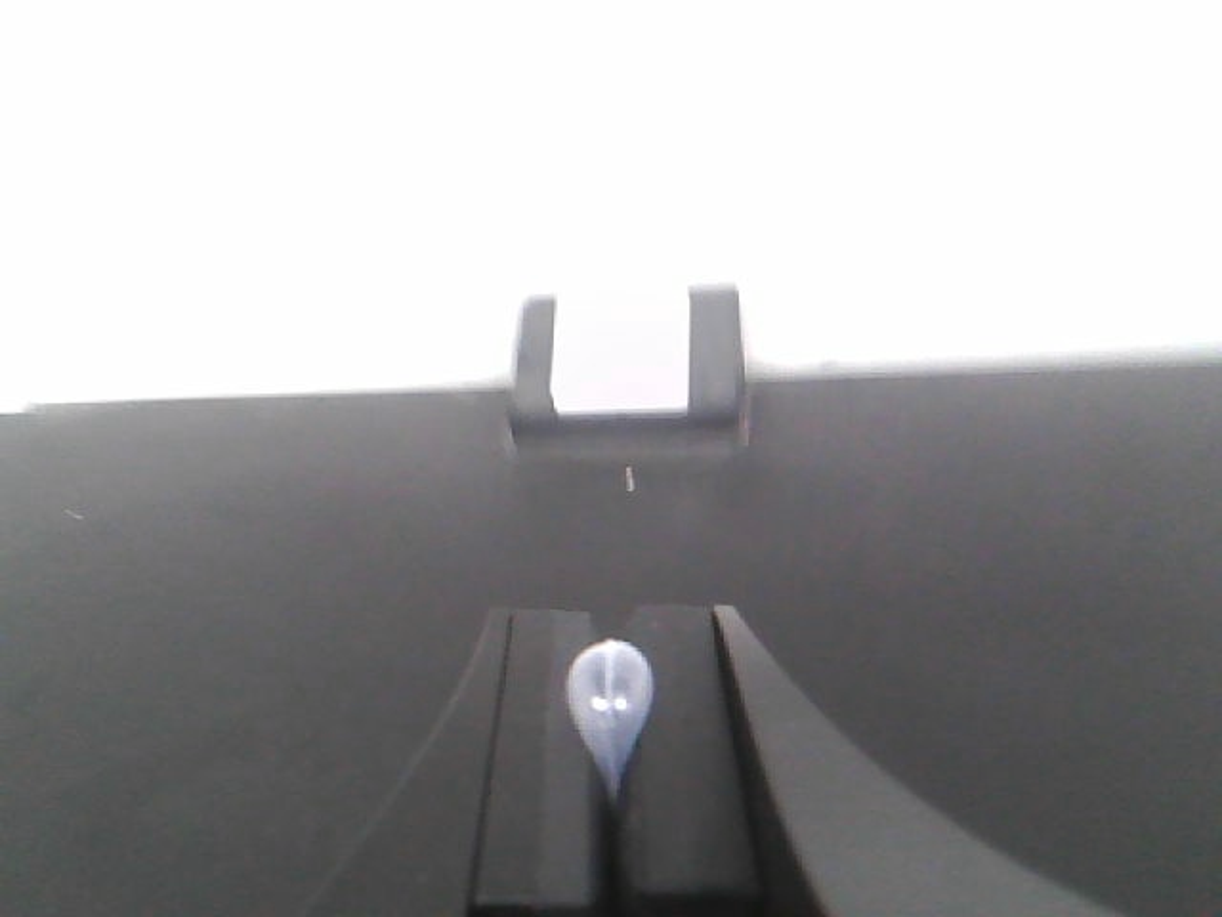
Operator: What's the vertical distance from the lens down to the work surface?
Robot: Approx. 12.2 inches.
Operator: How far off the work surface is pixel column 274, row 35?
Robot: Approx. 10.0 inches.
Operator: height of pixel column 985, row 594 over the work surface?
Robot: Approx. 0.0 inches.
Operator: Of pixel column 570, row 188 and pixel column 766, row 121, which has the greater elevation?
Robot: Pixel column 766, row 121.
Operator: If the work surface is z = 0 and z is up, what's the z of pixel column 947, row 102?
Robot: Approx. 6.9 inches.
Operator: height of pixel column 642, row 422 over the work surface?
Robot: Approx. 0.6 inches.
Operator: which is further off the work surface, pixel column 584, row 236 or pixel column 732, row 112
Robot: Pixel column 732, row 112.
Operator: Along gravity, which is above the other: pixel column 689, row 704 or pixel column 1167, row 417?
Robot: Pixel column 689, row 704.
